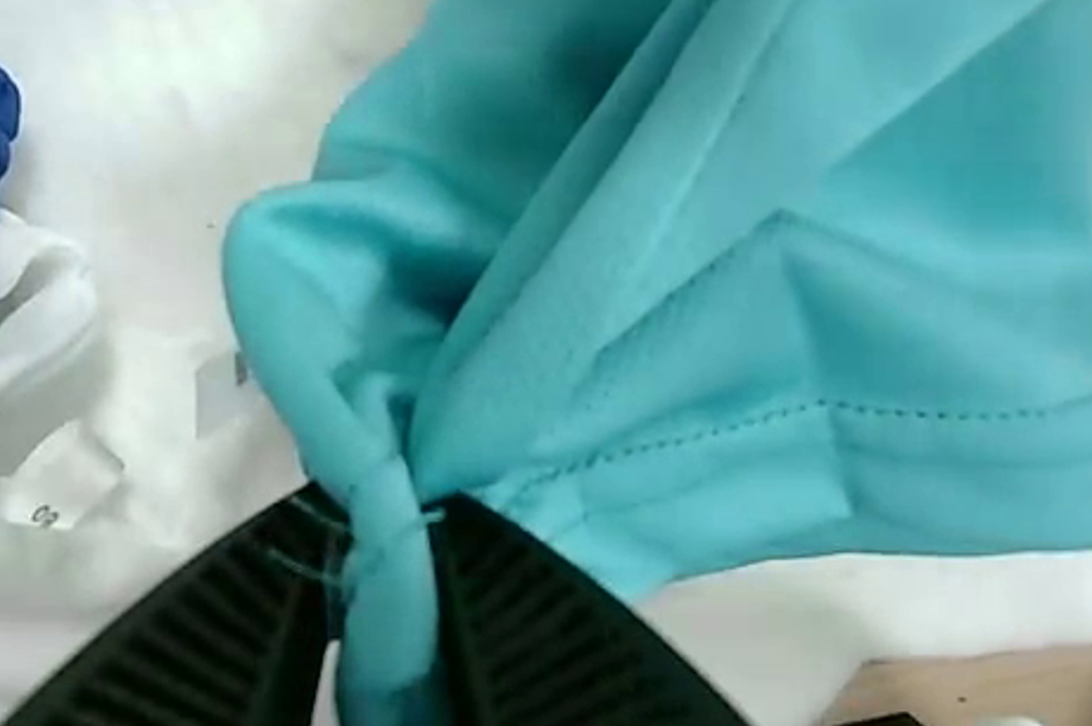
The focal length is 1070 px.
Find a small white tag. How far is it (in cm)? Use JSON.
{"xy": [72, 470], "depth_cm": 17.2}
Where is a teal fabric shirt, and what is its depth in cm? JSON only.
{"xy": [699, 262], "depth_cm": 13.7}
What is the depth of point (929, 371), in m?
0.145
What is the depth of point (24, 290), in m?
0.181
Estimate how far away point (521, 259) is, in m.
0.137
